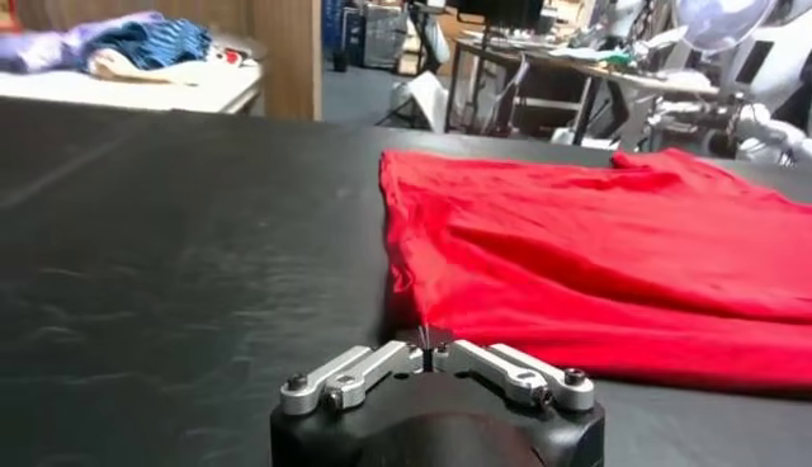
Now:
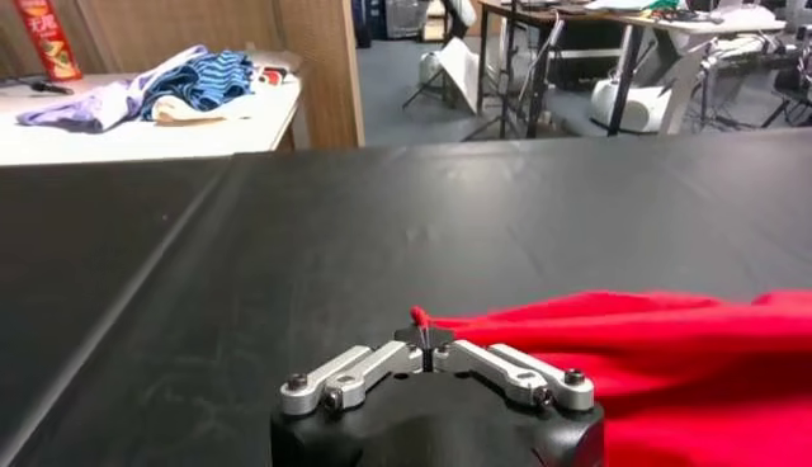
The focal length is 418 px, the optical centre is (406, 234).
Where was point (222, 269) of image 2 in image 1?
[124, 200]
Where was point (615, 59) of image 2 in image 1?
[574, 112]
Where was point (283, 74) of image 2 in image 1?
[244, 56]
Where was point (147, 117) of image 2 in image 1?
[84, 68]
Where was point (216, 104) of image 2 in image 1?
[162, 66]
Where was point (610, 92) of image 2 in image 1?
[567, 138]
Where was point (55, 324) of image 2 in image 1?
out of view
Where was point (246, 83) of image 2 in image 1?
[201, 54]
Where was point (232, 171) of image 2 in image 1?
[164, 123]
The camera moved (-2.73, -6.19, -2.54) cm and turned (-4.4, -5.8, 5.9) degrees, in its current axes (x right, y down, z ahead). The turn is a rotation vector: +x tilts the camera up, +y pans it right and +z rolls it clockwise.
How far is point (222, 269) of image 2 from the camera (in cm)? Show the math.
In image 1: (124, 200)
Lens distortion: small
Corrected for the turn = (124, 200) rotated by (4.4, 5.8, -5.9) degrees = (177, 196)
Parallax in y = 196 - 269 = -73 px
Pixels from centre = 196 - 234 = -38 px
Depth = (focal length · move down - pixels from centre · move ahead) / parallax = (418 · (-6.19) - (-38) · (-2.54)) / (-73) = (-2587.42 - 96.52) / (-73) = -2683.94 / (-73) = 36.8 cm
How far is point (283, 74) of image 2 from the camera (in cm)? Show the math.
In image 1: (244, 56)
Lens distortion: small
Corrected for the turn = (244, 56) rotated by (4.4, 5.8, -5.9) degrees = (268, 40)
Parallax in y = 40 - 74 = -34 px
Pixels from centre = 40 - 234 = -194 px
Depth = (focal length · move down - pixels from centre · move ahead) / parallax = (418 · (-6.19) - (-194) · (-2.54)) / (-34) = (-2587.42 - 492.76) / (-34) = -3080.18 / (-34) = 90.6 cm
